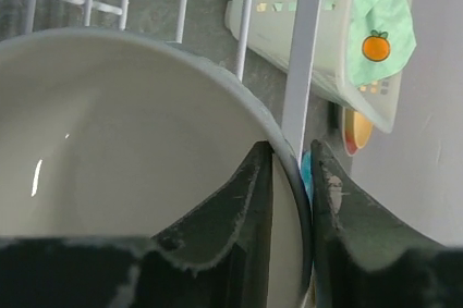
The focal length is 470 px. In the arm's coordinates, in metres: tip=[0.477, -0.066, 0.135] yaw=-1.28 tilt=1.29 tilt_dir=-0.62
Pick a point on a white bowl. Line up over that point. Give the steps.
White bowl: pixel (78, 140)
Where the gripper would land: (219, 138)
Offset right in the image ≈ -0.018 m
Offset up in the image ≈ 0.000 m
Image right, in the arm's axes = (cos(yaw), sin(yaw)) = (cos(-1.28), sin(-1.28)) = (0.287, -0.958)
Image up, in the arm's axes = (-sin(yaw), cos(yaw)) = (0.958, 0.287)
Move = offset right * image right + offset up * image up = -0.018 * (0.287, -0.958) + 0.000 * (0.958, 0.287) = (-0.005, 0.017) m
Target = tip + move = (0.477, -0.066) + (-0.005, 0.017) = (0.472, -0.049) m
Distance to move = sqrt((-0.005)^2 + 0.017^2) = 0.018 m
Lined up already (within 0.02 m)? 0.018 < 0.02, so yes
